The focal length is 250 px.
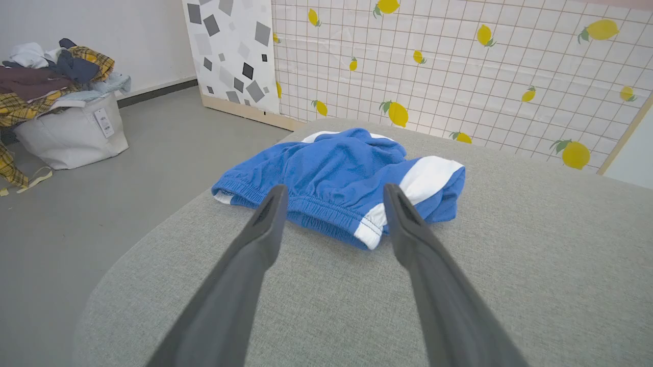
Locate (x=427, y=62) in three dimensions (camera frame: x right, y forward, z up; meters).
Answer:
(0.348, 0.840, 0.381)

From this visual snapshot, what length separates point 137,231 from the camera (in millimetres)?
750

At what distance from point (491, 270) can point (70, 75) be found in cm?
132.7

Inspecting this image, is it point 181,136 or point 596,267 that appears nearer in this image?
point 596,267

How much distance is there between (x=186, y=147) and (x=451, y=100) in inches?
45.00

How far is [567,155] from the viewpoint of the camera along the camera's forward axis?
779mm

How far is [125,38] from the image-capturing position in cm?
136.3

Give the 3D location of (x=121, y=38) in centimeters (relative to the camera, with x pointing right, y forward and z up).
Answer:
(-114.0, 134.7, 76.2)

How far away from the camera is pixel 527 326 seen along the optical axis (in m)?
0.183

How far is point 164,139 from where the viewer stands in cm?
123.3

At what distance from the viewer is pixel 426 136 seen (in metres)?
0.465

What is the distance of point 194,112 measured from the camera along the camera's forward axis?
149.4 cm

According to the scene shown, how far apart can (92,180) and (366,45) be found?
118.0 cm

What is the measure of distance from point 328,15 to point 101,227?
1.048 m

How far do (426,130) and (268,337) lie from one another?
92.9cm

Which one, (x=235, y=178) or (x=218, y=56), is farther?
(x=218, y=56)

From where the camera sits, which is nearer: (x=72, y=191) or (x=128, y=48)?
(x=72, y=191)

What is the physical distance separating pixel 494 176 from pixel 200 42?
4.646 feet

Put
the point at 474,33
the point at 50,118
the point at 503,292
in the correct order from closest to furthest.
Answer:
the point at 503,292 < the point at 474,33 < the point at 50,118

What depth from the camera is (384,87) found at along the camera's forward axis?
947 millimetres

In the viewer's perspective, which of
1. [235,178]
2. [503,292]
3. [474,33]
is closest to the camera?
[503,292]

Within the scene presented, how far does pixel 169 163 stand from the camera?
3.443ft

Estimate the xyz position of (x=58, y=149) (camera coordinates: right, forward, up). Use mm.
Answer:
(-1059, 945, 100)
